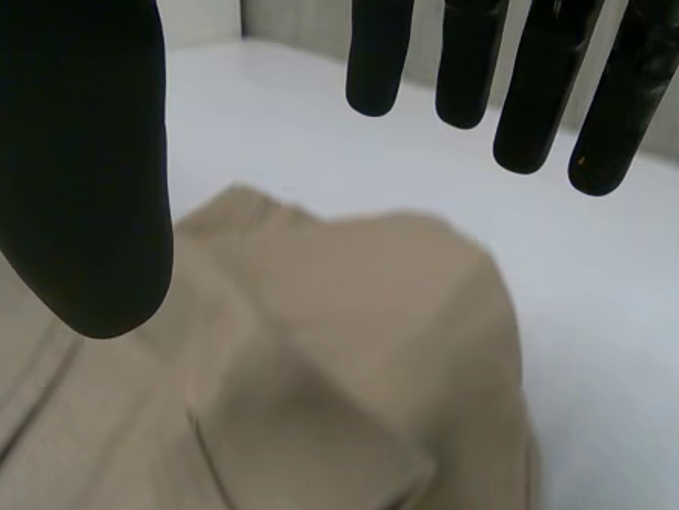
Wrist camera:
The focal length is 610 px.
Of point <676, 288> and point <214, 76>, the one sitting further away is point <214, 76>.
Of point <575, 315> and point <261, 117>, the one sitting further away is point <261, 117>.
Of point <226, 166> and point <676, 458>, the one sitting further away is point <226, 166>.
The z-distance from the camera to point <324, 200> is 0.592 m.
